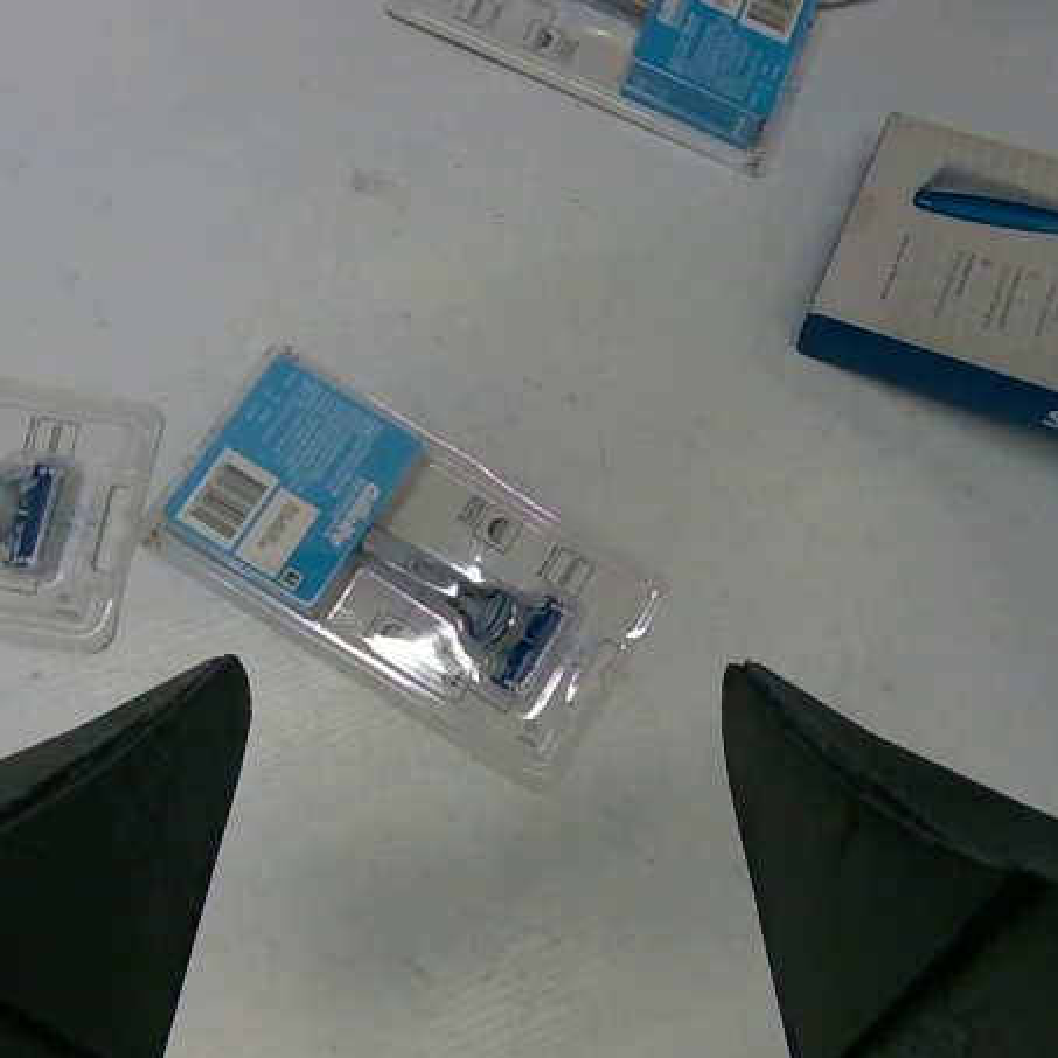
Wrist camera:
Quick check: width of the barcode at (234, 489)? Roughly is fine. Answer: 2 centimetres.
Of the handle at (972, 209) and the barcode at (234, 489), which one is farther from the camera? Answer: The handle.
Compute the depth of the blister pack at (328, 514) in camera coordinates. Roughly is fine. Answer: 36 centimetres.
Does the blister pack at (328, 514) stretch wider than 20 centimetres? Answer: No.
How long is the blister pack at (328, 514)? Roughly is fine. Answer: 19 centimetres.
